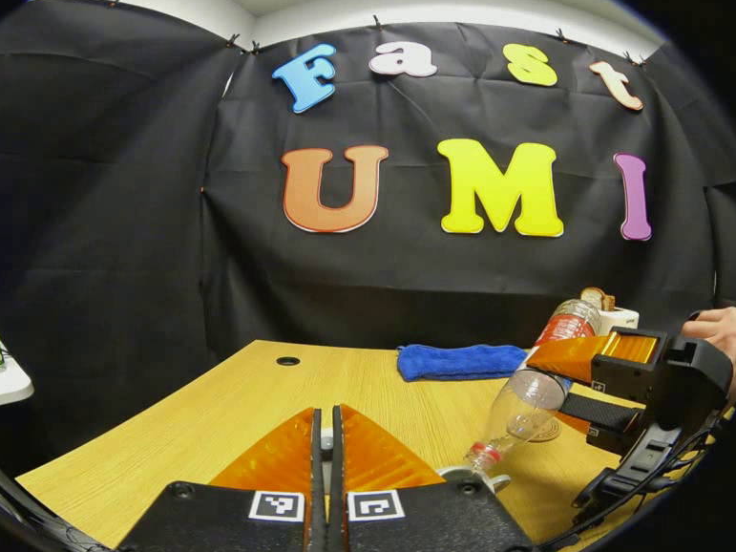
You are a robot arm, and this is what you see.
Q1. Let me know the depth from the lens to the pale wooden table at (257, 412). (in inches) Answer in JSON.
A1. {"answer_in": 14.4}

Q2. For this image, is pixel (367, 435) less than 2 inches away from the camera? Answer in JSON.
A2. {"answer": false}

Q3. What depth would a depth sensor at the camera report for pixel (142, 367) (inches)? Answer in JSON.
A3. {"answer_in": 23.3}

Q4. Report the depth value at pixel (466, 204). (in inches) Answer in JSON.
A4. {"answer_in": 28.4}

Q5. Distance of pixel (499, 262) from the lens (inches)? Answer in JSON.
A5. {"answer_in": 27.5}

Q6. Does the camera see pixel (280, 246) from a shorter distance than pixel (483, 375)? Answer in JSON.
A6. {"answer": false}

